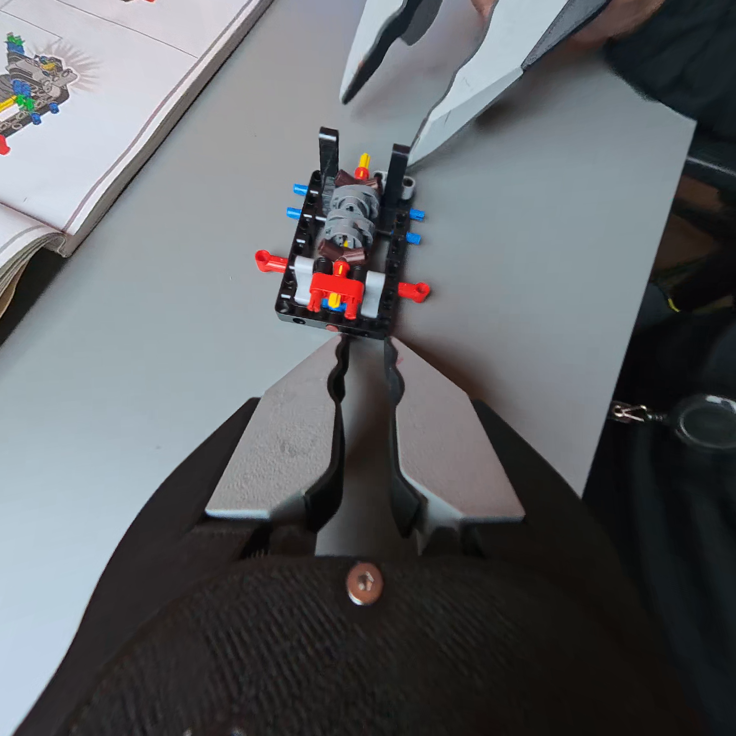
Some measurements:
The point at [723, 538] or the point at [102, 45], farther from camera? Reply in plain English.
Between the point at [723, 538] and the point at [102, 45], the more distant from the lens is the point at [102, 45].
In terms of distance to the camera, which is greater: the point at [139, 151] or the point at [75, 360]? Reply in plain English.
Of the point at [139, 151] and the point at [75, 360], the one with the larger depth is the point at [139, 151].
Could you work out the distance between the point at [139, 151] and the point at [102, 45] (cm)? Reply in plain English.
Straight-line distance, the point at [139, 151] to the point at [102, 45]: 7.8 cm.
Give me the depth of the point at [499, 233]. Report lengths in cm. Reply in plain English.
Relative to the camera, the point at [499, 233] sits at a depth of 18.0 cm.
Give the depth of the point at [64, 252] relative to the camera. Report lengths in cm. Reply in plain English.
Measured from the camera, the point at [64, 252] is 14.7 cm away.
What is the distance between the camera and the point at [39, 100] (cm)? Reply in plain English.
The z-distance from the camera to the point at [39, 100] is 16.4 cm.
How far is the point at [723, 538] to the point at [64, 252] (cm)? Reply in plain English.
Measured point to point, the point at [723, 538] and the point at [64, 252] are 34.7 cm apart.
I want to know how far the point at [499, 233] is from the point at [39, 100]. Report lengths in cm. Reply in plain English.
The segment joining the point at [499, 233] and the point at [39, 100] has a length of 25.9 cm.
